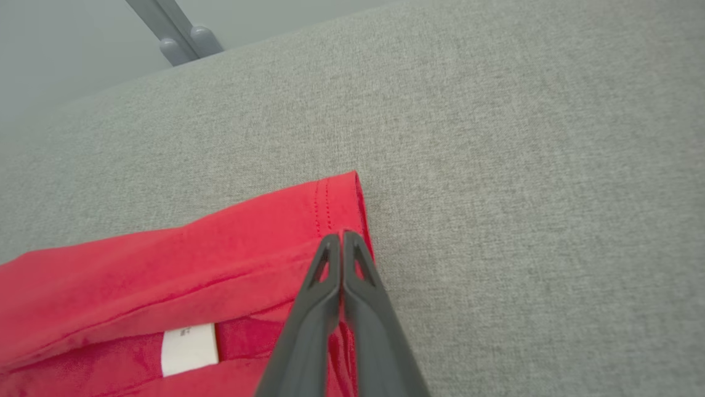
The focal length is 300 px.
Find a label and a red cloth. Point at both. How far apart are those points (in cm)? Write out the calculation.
Label: at (189, 352), depth ≈ 13.1 cm
Red cloth: at (55, 321), depth ≈ 14.3 cm
Gap across the image ≈ 7.3 cm
Depth gap = 14.3 - 13.1 = 1.2 cm
Distance = √(gap across the image² + depth gap²) = √(7.3² + 1.2²) = 7.4 cm
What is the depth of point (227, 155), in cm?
19.0
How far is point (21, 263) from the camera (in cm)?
17.6
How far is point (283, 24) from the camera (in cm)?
53.6
